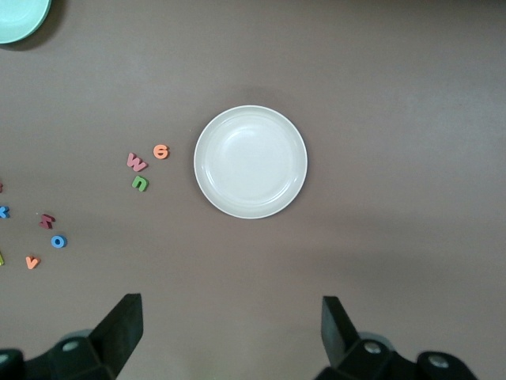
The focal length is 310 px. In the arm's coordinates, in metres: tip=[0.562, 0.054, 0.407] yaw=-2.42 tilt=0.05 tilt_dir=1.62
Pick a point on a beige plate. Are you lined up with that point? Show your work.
Beige plate: pixel (251, 161)
Where the gripper would land: (253, 189)
Error right in the picture ~ -0.004 m
Error up in the picture ~ 0.051 m
Picture right, in the arm's axes = (cos(yaw), sin(yaw)) = (cos(-2.42), sin(-2.42)) = (-0.751, -0.661)
Picture up, in the arm's axes = (-sin(yaw), cos(yaw)) = (0.661, -0.751)
Move = error right * picture right + error up * picture up = -0.004 * (-0.751, -0.661) + 0.051 * (0.661, -0.751) = (0.037, -0.036) m
Target = tip + move = (0.562, 0.054) + (0.037, -0.036) = (0.599, 0.018) m
Distance to move = sqrt(0.037**2 + (-0.036)**2) = 0.052 m
Lined up (within 0.02 m)? 0.052 >= 0.02, so no
